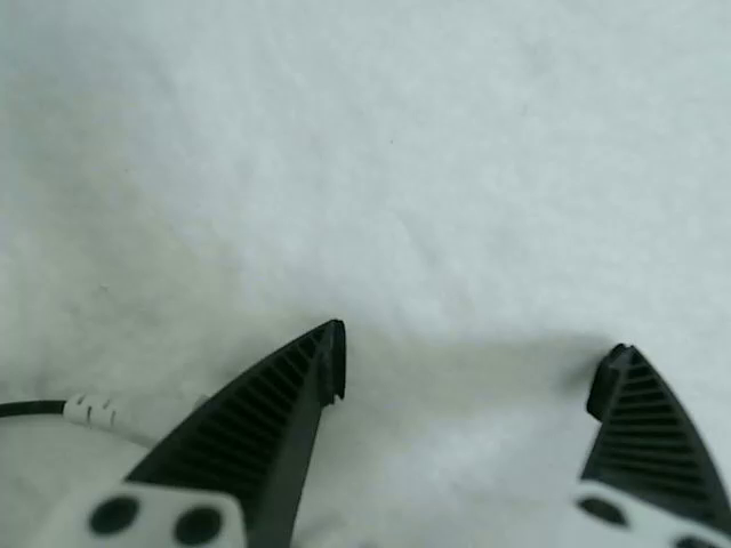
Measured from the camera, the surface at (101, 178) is 5 in away.
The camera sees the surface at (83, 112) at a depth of 5 in.
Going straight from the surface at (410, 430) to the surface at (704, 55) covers 4 in.
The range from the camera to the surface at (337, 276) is 5 in.
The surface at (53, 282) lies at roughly 5 in from the camera.
